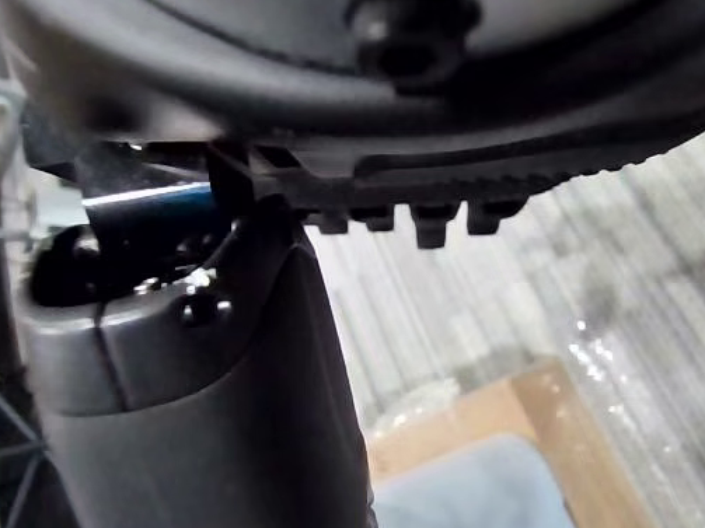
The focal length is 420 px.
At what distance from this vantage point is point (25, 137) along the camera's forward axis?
2.69 inches

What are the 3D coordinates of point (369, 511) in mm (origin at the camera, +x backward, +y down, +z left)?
(-99, 58, -4)

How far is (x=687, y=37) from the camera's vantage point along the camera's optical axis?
5.2 centimetres

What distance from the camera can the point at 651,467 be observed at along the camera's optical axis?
575 millimetres

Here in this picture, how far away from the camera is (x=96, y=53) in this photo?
50mm

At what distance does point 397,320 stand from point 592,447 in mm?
386

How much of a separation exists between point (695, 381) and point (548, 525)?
0.333 metres

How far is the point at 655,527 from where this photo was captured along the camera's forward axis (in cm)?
55.6

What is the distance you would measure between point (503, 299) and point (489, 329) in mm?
59

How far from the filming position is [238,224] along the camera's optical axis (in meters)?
0.061

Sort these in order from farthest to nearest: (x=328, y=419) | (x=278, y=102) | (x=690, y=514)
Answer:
1. (x=690, y=514)
2. (x=328, y=419)
3. (x=278, y=102)

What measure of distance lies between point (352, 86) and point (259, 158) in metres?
0.020

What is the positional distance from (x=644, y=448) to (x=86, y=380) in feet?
2.406

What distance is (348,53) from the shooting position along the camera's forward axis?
0.050 m

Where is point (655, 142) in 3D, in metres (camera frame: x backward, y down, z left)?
(-0.066, -0.019, -0.048)

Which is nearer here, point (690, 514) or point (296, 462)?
point (296, 462)

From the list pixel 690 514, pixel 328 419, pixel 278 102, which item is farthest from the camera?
pixel 690 514

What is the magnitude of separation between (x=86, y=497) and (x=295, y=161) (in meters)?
0.059

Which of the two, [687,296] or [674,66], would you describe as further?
[687,296]

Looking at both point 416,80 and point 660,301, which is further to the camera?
point 660,301

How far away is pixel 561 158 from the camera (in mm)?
69

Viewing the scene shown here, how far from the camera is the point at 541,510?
1.325 ft

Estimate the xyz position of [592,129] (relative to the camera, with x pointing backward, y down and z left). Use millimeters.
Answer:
(-62, -20, -36)
